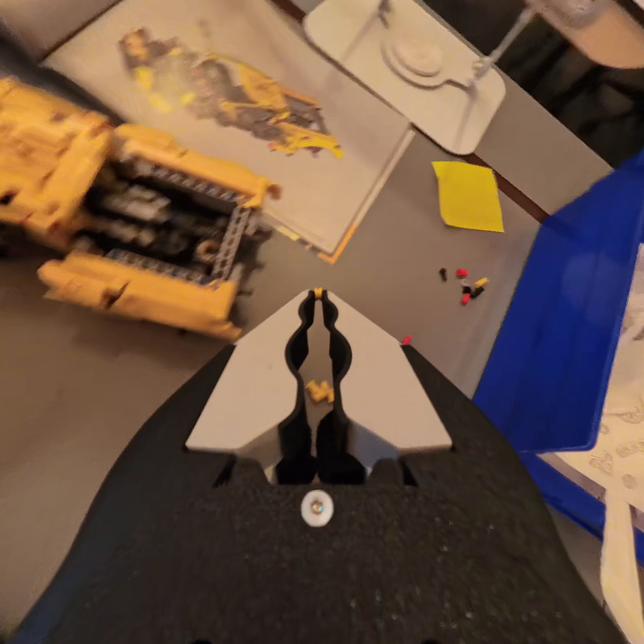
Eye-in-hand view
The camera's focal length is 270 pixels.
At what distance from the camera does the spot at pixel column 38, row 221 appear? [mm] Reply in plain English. It's roughly 125 millimetres from the lens.
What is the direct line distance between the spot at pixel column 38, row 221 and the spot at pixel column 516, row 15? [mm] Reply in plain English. My estimate is 2800 millimetres.
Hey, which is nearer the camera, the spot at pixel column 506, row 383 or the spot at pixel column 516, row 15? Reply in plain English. The spot at pixel column 506, row 383, by the look of it.
